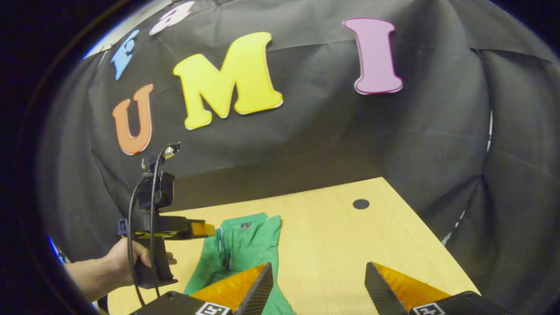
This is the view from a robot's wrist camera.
Prompt: Depth to the surface at (175, 138), please. Use cm. Answer in a sentence.
Response: The surface at (175, 138) sits 61.7 cm from the camera.

Prompt: What distance separates the surface at (422, 145) from the surface at (381, 81) (cm)? Answer in a sentence.
Response: The straight-line distance between the surface at (422, 145) and the surface at (381, 81) is 27.7 cm.

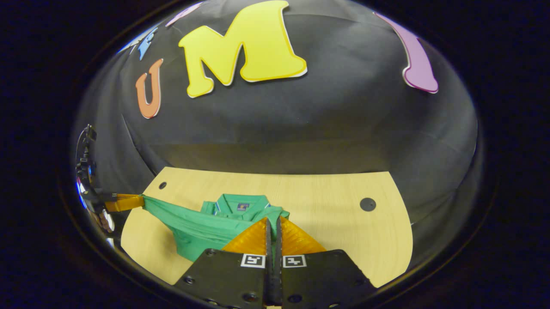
Prompt: Depth to the surface at (343, 179), please. Use cm. Answer in a sentence.
Response: The surface at (343, 179) sits 42.5 cm from the camera.

Prompt: What distance separates the surface at (343, 179) from the surface at (363, 67) (cm)? Answer in a sentence.
Response: The straight-line distance between the surface at (343, 179) and the surface at (363, 67) is 38.8 cm.

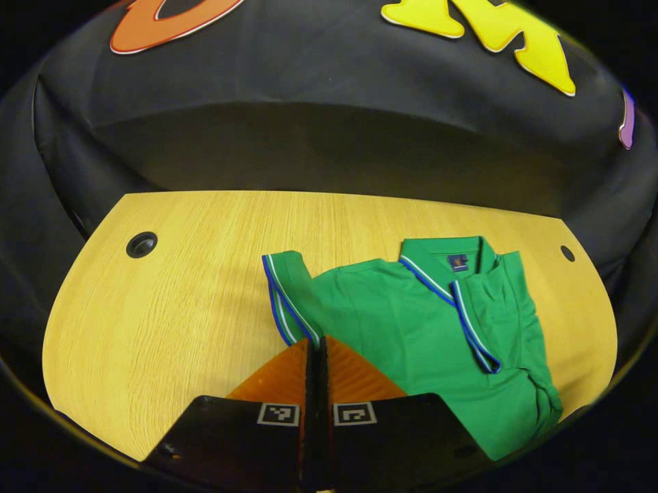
Prompt: Depth to the surface at (393, 242), please. Use cm. Answer in a sentence.
Response: The surface at (393, 242) sits 31.4 cm from the camera.

Prompt: What distance separates the surface at (336, 253) from the surface at (375, 240) (cm)? Answer in a sentence.
Response: The straight-line distance between the surface at (336, 253) and the surface at (375, 240) is 6.5 cm.

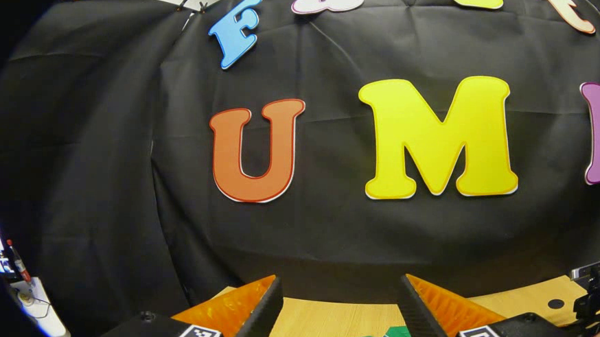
Prompt: Depth to the surface at (246, 106), please. Use cm. Answer in a sentence.
Response: The surface at (246, 106) sits 59.0 cm from the camera.

Prompt: What distance separates the surface at (206, 58) from the surface at (318, 275) (cm)? Answer in a sentence.
Response: The straight-line distance between the surface at (206, 58) and the surface at (318, 275) is 84.0 cm.

